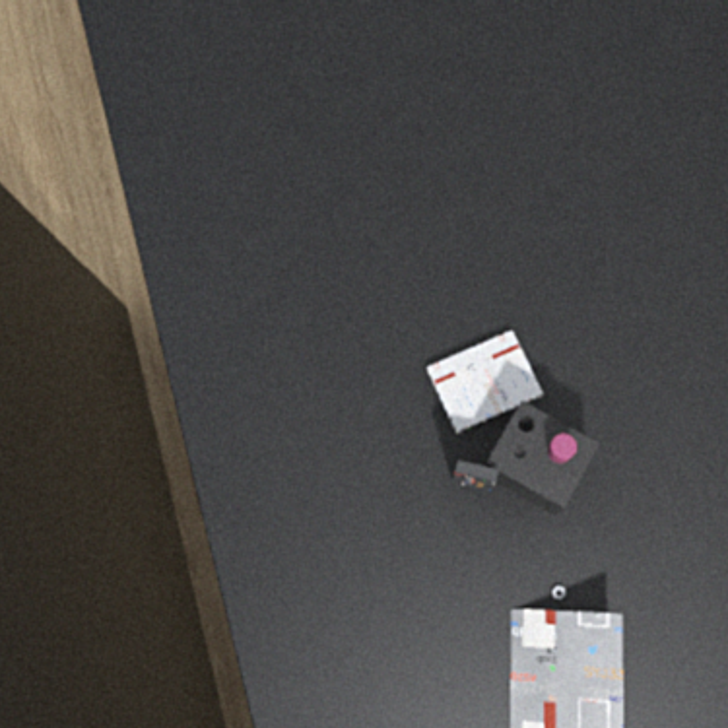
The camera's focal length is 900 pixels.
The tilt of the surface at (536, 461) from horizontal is 1°.
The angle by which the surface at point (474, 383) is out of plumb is 90°.
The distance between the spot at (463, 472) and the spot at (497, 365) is 5.1 in.
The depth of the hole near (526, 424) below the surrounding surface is 0.6 in.
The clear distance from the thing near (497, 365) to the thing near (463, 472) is 1.4 in.
